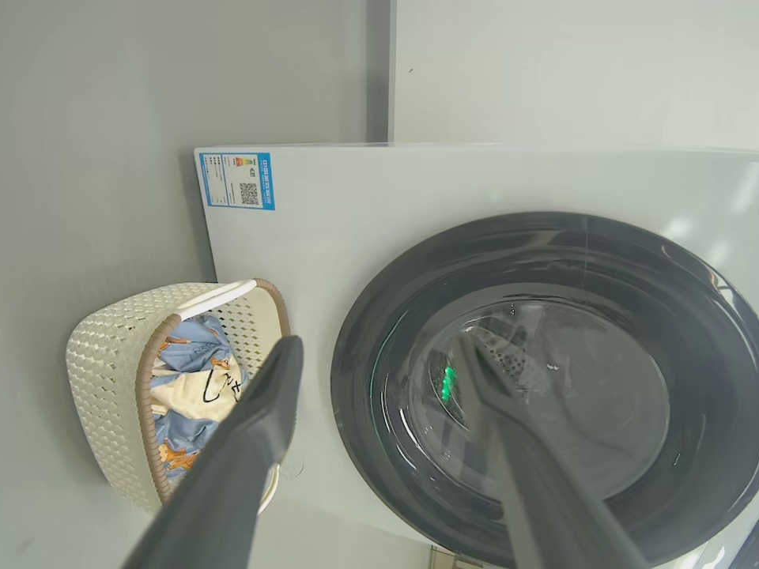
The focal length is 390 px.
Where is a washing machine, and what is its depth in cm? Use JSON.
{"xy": [652, 275], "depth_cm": 32.8}
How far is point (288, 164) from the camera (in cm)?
43.5
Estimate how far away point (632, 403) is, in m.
0.416
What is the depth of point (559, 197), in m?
0.353
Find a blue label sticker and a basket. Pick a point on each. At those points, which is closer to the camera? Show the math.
Blue label sticker: pixel (234, 175), depth: about 46.7 cm
Basket: pixel (118, 337), depth: about 35.9 cm
Comparison: 35.9 < 46.7
Answer: basket
